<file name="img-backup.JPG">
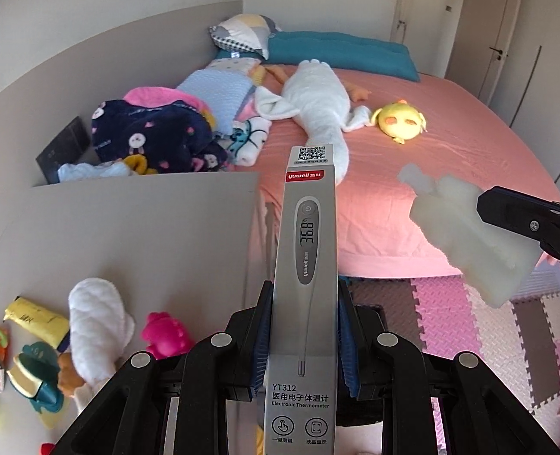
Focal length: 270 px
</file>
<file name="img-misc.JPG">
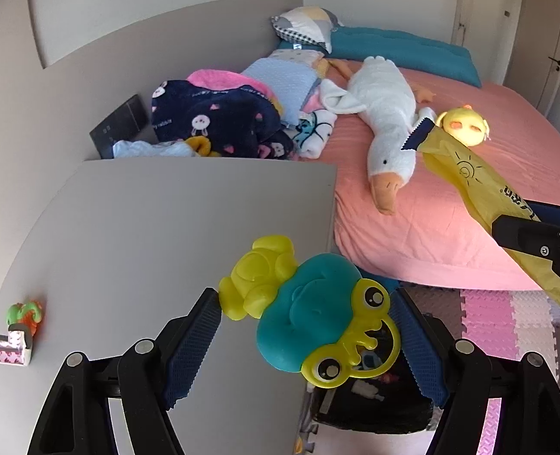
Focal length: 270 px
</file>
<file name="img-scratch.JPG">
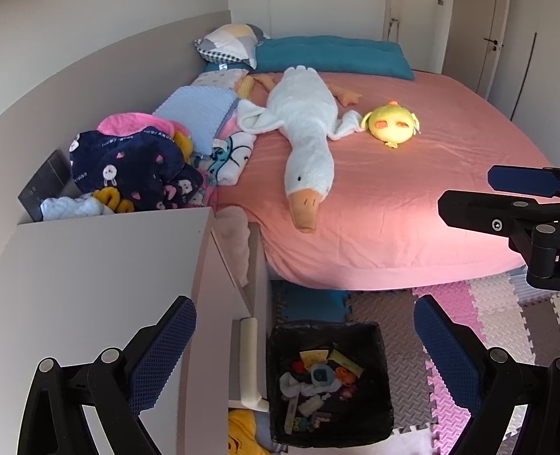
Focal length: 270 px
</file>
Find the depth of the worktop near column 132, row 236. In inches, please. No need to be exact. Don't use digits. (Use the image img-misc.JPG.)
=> eleven inches
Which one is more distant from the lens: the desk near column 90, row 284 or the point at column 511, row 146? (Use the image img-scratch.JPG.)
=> the point at column 511, row 146
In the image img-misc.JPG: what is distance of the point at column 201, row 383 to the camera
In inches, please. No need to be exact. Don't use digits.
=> seven inches
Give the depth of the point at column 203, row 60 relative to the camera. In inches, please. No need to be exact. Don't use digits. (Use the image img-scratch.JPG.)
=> fifty-eight inches
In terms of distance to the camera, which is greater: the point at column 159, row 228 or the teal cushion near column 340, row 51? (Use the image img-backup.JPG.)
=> the teal cushion near column 340, row 51
